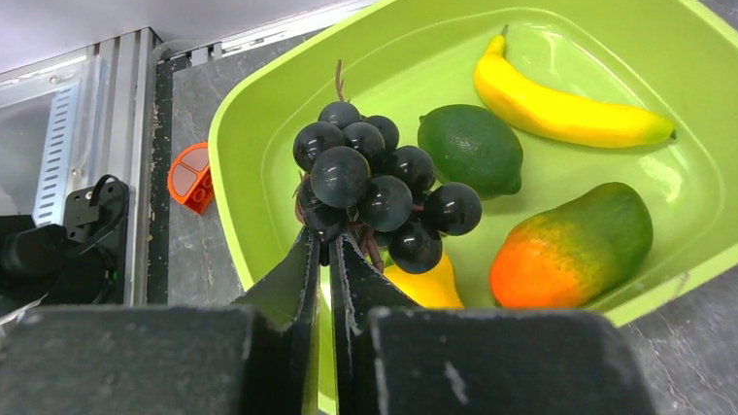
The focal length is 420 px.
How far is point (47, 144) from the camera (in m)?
0.485
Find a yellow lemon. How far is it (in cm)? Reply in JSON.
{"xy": [420, 284], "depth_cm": 27.2}
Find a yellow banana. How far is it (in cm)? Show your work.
Location: (562, 110)
Edges: (479, 58), (632, 146)
Apparent span = √((632 - 479)² + (146 - 58)²) = 177 px
Real span ≈ 13.5 cm
Distance from the camera = focal length · real span / apparent span = 420 · 13.5 / 177 = 32.0 cm
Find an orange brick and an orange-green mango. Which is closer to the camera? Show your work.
Orange brick: pixel (190, 177), depth ≈ 38.3 cm
Orange-green mango: pixel (571, 245), depth ≈ 26.1 cm
Depths: 26.1 < 38.3
Closer to the camera: orange-green mango
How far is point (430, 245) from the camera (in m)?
0.139
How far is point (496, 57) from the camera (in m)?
0.356
